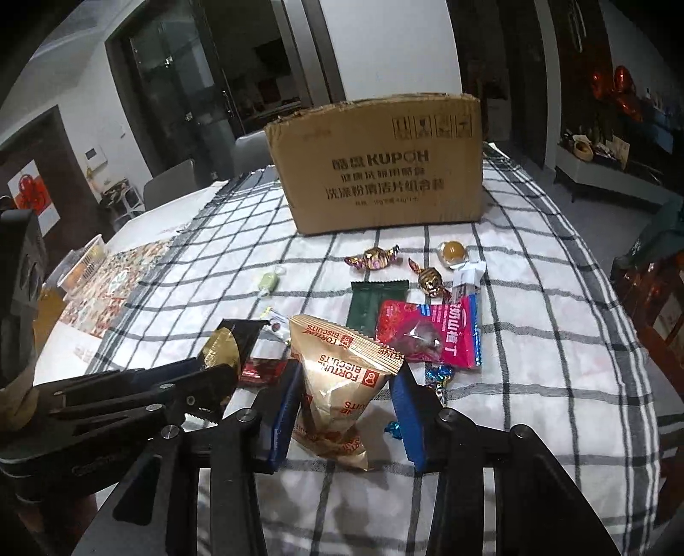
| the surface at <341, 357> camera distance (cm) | 12 |
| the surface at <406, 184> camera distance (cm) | 27 |
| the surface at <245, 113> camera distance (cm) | 295 |
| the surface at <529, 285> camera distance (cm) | 21 |
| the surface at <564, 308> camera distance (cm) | 18 |
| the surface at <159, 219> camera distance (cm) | 68 |
